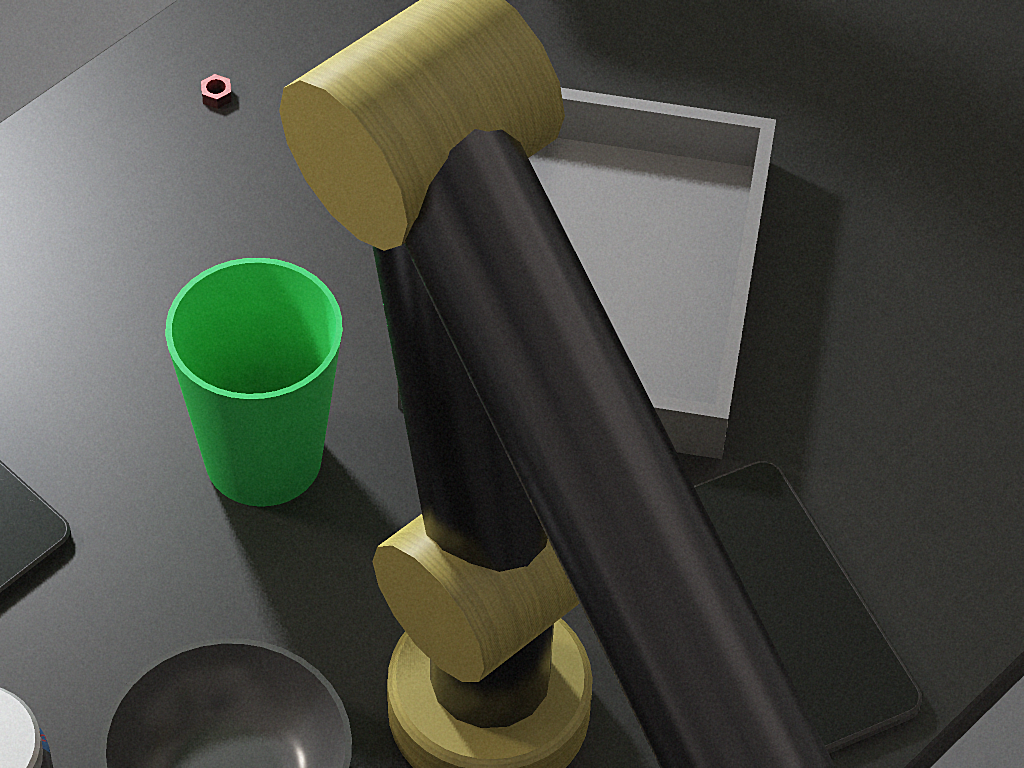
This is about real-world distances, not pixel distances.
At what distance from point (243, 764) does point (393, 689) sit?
0.08 meters

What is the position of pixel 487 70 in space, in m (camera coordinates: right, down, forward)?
(-0.009, -0.117, 1.124)

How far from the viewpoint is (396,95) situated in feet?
3.64

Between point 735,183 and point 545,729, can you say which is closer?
point 545,729

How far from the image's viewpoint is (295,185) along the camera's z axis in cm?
164.0

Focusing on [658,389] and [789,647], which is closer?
[789,647]

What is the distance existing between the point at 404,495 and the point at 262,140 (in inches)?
9.76

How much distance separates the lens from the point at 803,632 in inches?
58.01

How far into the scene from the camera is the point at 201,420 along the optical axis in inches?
57.47

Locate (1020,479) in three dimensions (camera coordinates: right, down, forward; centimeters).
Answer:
(26.0, 4.9, 154.0)

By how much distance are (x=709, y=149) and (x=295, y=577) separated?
347 mm

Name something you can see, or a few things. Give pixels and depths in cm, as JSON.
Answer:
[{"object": "nut", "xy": [213, 85], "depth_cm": 167.6}]

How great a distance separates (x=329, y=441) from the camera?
5.060 feet

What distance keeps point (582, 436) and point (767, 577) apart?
421mm

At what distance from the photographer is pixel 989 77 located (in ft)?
5.58

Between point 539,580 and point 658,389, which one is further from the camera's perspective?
point 658,389

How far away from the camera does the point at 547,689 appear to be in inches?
55.76

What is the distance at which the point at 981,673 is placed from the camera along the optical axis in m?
1.47
